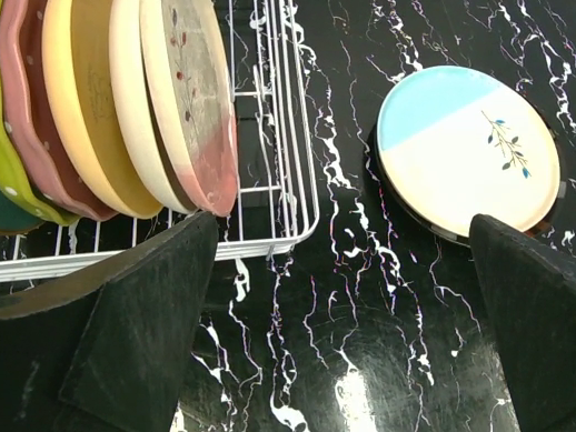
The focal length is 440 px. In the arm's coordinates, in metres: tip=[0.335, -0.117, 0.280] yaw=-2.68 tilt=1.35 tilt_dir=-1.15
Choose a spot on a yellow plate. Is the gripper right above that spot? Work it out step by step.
Yellow plate: at (77, 16)
Spot straight below the gripper: (292, 331)
Offset right in the picture ≈ -0.151 m
Offset up in the picture ≈ 0.148 m
Picture right, in the arm's axes = (cos(yaw), sin(yaw)) = (cos(-2.68), sin(-2.68)) = (-0.895, -0.445)
Picture up, in the arm's axes = (-sin(yaw), cos(yaw)) = (0.445, -0.895)
Move = offset right × picture right + offset up × picture up = -0.151 × (-0.895, -0.445) + 0.148 × (0.445, -0.895) = (0.201, -0.065) m
Target = tip + move = (0.335, -0.117) + (0.201, -0.065) = (0.536, -0.182) m
Length of the move = √(0.201² + (-0.065)²) = 0.211 m
Lined up (within 0.02 m)? 0.211 ≥ 0.02, so no
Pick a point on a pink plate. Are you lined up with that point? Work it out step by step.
Pink plate: at (30, 124)
Spot straight below the gripper: (292, 331)
Offset right in the picture ≈ -0.168 m
Offset up in the picture ≈ 0.085 m
Picture right, in the arm's axes = (cos(yaw), sin(yaw)) = (cos(-2.68), sin(-2.68)) = (-0.895, -0.445)
Picture up, in the arm's axes = (-sin(yaw), cos(yaw)) = (0.445, -0.895)
Move = offset right × picture right + offset up × picture up = -0.168 × (-0.895, -0.445) + 0.085 × (0.445, -0.895) = (0.188, -0.001) m
Target = tip + move = (0.335, -0.117) + (0.188, -0.001) = (0.523, -0.118) m
Length of the move = √(0.188² + (-0.001)²) = 0.188 m
Lined up (within 0.02 m)? 0.188 ≥ 0.02, so no
